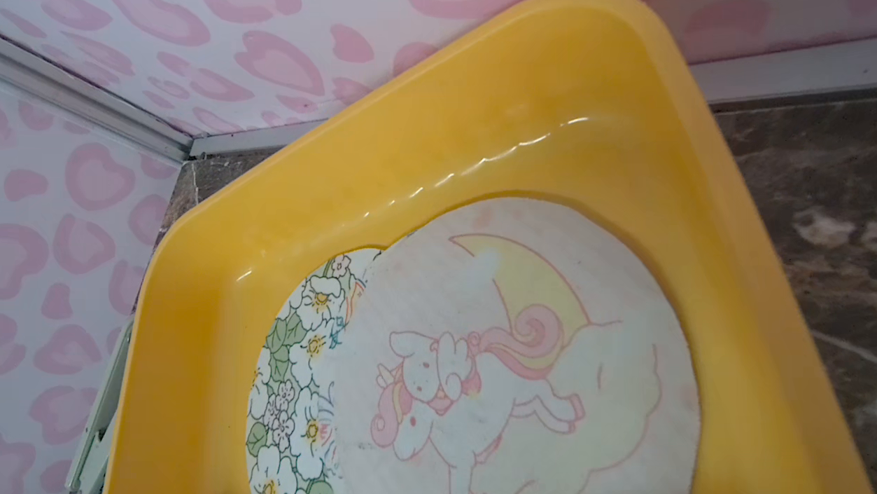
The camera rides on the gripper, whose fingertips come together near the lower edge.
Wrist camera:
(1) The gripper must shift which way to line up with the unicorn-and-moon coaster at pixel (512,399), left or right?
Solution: right
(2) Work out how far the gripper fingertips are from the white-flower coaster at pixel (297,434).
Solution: about 0.218 m
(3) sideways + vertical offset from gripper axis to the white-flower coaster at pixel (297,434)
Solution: left by 0.061 m, then down by 0.155 m
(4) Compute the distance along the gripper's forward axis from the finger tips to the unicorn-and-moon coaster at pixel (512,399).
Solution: about 0.092 m
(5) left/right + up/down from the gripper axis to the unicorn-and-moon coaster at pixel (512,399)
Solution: right by 0.052 m, then down by 0.075 m
